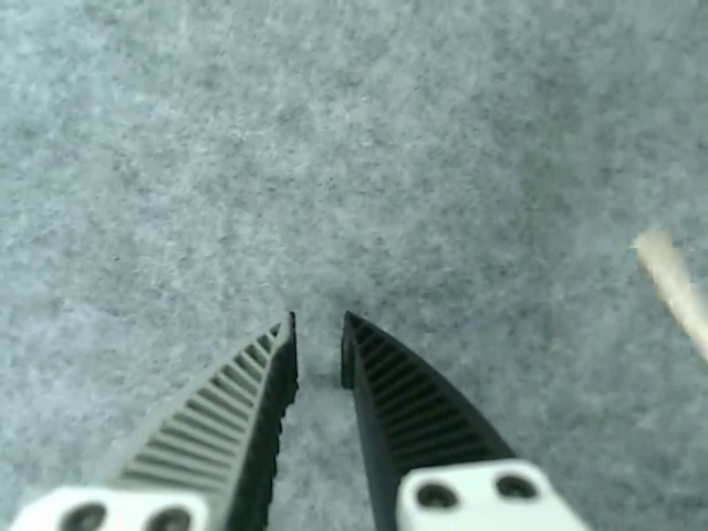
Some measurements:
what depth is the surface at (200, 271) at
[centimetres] Roughly 14.1 centimetres
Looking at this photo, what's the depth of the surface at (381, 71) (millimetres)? Roughly 148 millimetres
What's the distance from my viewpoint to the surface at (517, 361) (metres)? Roughly 0.147 metres
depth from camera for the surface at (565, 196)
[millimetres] Roughly 150 millimetres
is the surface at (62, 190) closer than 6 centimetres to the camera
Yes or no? No
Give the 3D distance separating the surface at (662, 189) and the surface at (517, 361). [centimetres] Roughly 6.8 centimetres
